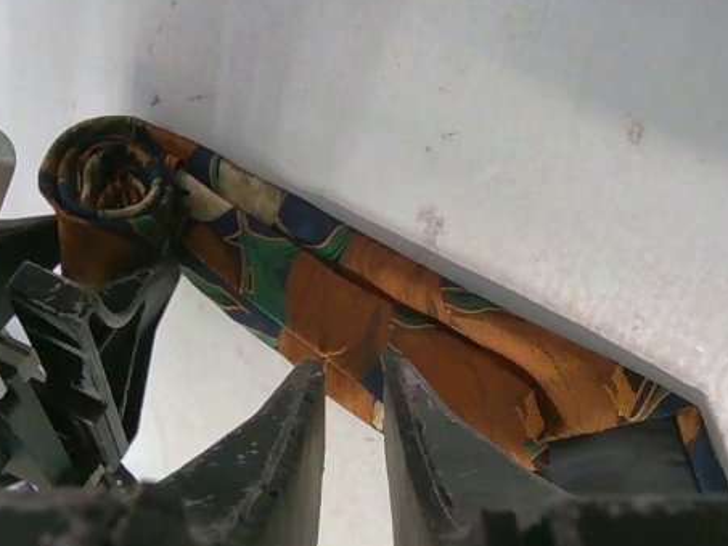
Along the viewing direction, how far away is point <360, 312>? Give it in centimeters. 23.7
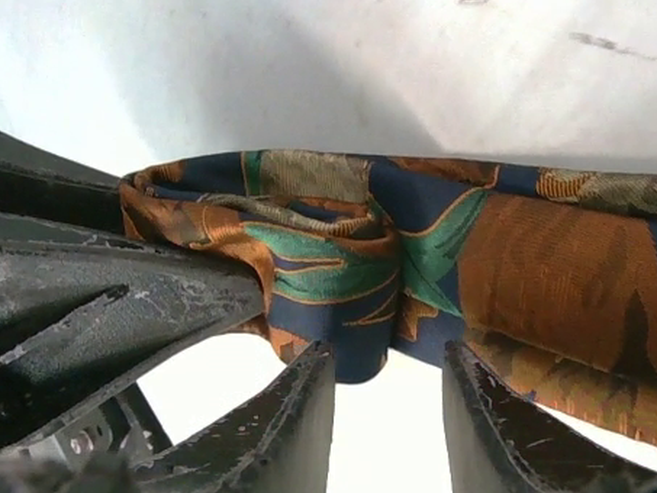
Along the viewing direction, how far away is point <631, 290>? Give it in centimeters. 11.0
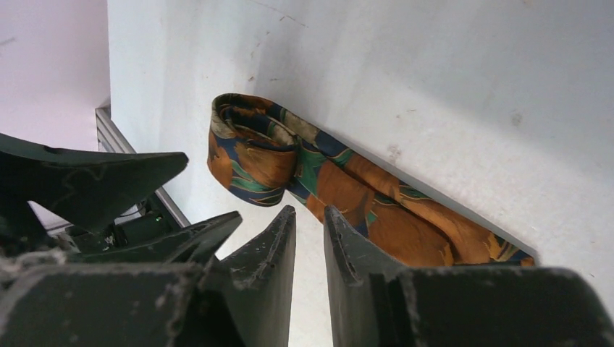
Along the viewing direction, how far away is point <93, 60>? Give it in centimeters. 56.3
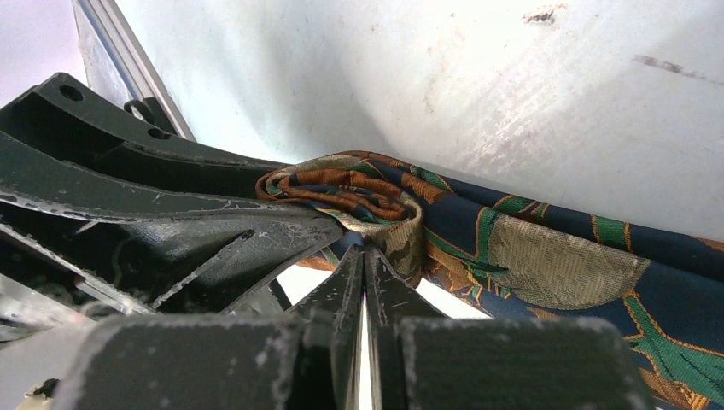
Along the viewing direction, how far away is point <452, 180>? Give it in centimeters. 12.9
